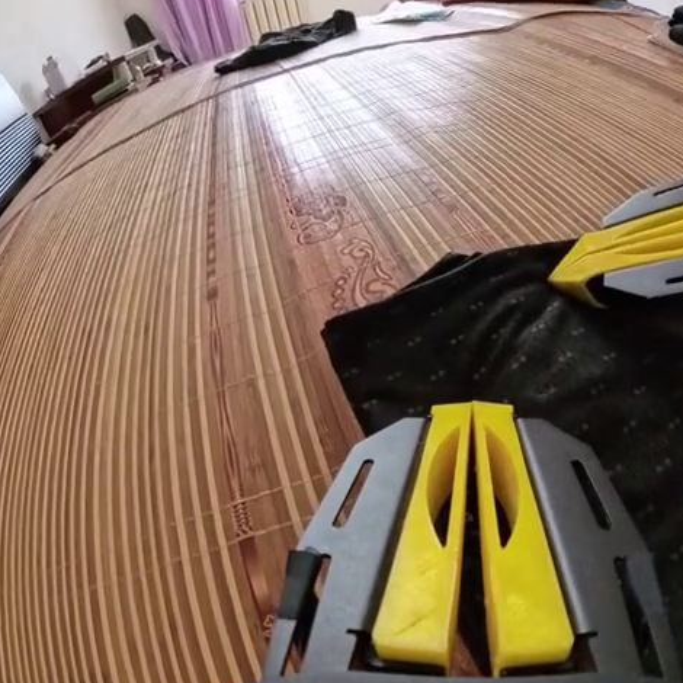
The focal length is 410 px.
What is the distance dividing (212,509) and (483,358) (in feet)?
0.606

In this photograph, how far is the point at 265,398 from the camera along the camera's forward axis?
0.277 metres

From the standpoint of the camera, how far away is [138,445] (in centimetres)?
28.9

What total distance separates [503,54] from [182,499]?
949 mm

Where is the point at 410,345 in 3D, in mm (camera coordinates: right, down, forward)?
(41, 2, 245)

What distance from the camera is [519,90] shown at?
551mm

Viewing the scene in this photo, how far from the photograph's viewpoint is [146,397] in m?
0.318

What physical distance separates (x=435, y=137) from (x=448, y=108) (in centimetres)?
11.2

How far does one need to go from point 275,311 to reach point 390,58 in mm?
771

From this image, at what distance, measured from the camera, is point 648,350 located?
189 mm

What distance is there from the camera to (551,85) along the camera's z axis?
0.558 metres

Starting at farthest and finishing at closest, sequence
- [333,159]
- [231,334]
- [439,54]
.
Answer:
[439,54] → [333,159] → [231,334]

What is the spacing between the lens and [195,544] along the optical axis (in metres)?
0.224

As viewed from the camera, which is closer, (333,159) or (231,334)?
(231,334)

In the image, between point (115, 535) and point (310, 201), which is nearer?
point (115, 535)

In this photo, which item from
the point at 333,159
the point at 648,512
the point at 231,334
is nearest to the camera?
the point at 648,512

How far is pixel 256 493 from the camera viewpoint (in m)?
0.233

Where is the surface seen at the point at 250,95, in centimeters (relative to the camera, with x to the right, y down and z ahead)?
(-22.6, -53.0, 83.4)

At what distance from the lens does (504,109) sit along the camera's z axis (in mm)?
506

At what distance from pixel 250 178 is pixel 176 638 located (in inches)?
19.67

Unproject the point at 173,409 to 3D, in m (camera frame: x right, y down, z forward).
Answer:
(-0.126, 0.045, 0.298)

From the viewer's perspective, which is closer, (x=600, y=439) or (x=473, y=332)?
(x=600, y=439)

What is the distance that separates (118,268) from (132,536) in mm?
342
